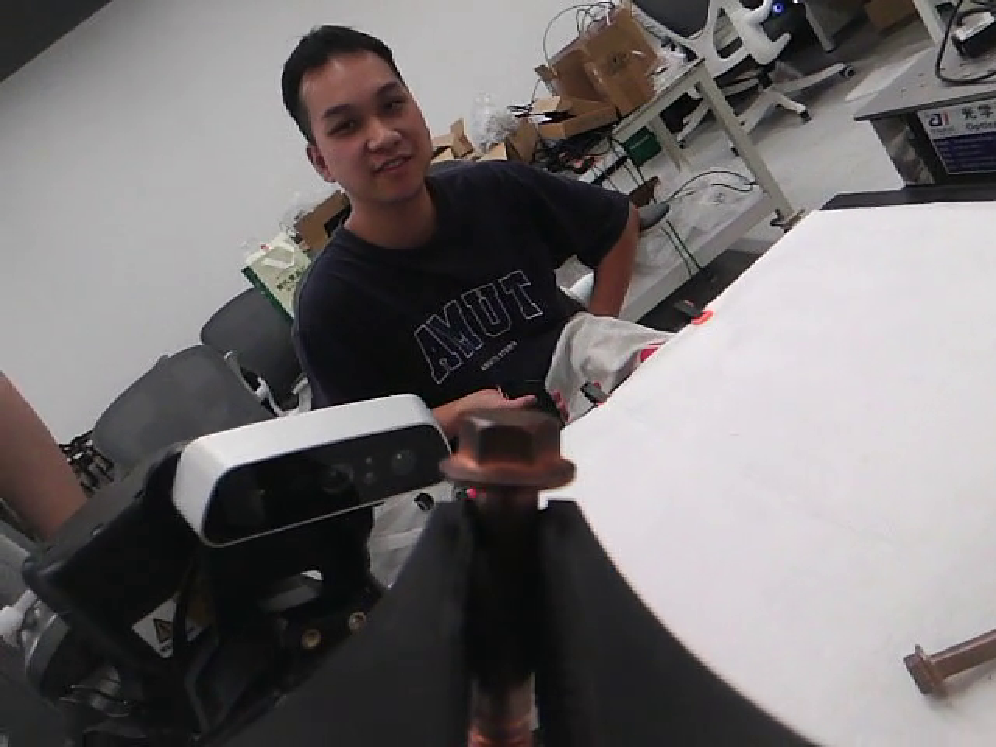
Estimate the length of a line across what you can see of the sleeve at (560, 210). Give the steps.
Actual span ≈ 11.9 cm
Opposite edges: (550, 247), (570, 179)
Span in the image = √((570 - 550)² + (247 - 179)²) = 71 px
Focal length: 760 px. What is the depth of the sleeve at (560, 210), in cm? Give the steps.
Distance from the camera = focal length · actual span / span in the image = 760 · 11.9 / 71 = 127.4 cm
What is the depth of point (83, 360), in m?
3.498
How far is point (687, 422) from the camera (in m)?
0.597
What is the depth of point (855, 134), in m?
2.543
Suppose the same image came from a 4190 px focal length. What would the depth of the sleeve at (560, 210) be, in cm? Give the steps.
Distance from the camera = focal length · actual span / span in the image = 4190 · 11.9 / 71 = 702.3 cm
